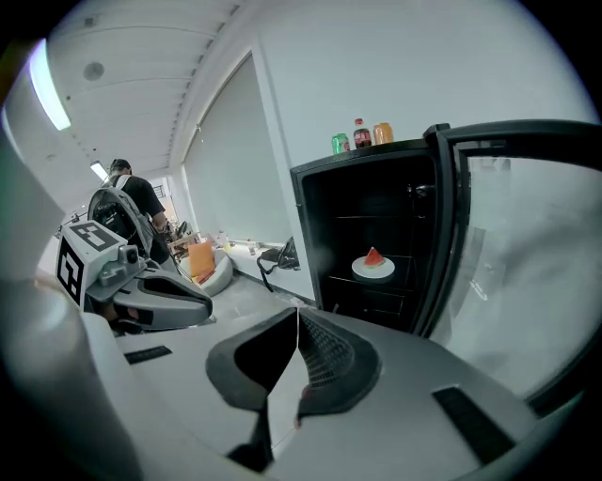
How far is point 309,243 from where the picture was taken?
469 mm

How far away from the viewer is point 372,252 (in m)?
0.513

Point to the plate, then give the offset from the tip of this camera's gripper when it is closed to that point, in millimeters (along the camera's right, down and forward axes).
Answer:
(375, 271), offset (282, 71, 381)

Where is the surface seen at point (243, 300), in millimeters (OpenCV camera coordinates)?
(-869, 910, 1915)

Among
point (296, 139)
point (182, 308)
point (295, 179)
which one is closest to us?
point (182, 308)

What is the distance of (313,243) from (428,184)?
14.16 inches

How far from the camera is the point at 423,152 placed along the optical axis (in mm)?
209

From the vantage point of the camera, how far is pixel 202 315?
0.131m

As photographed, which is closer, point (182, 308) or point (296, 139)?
point (182, 308)

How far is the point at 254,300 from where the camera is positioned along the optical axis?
1.861 metres

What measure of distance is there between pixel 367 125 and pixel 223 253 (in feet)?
9.315

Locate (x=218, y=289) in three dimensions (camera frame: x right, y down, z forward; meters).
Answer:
(-1.440, 0.887, 2.174)

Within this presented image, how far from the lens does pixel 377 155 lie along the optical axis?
264 millimetres

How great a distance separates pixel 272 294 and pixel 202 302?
6.296ft

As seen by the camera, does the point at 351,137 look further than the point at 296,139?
No

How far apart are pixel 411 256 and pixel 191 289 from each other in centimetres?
74.9

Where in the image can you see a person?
(131, 192)

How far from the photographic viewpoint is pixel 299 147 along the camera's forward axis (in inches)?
29.99

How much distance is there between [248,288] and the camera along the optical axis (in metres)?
2.140
